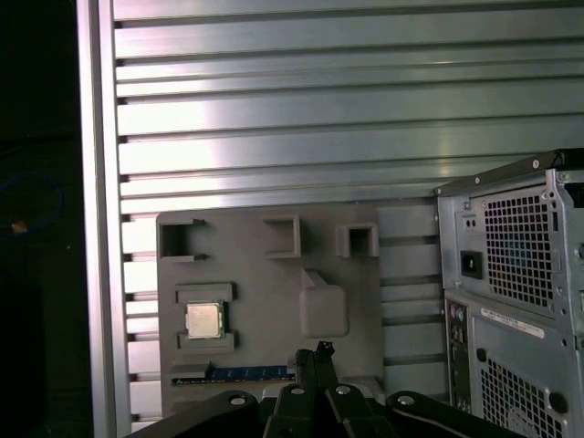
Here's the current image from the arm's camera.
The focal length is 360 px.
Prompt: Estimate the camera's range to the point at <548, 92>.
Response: 370 millimetres

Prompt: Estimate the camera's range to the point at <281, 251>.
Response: 355 millimetres

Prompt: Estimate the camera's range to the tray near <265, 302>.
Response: 355 millimetres

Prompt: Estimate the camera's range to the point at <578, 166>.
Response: 197 millimetres

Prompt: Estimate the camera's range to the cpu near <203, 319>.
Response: 340 millimetres

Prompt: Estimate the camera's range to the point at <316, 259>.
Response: 358 millimetres

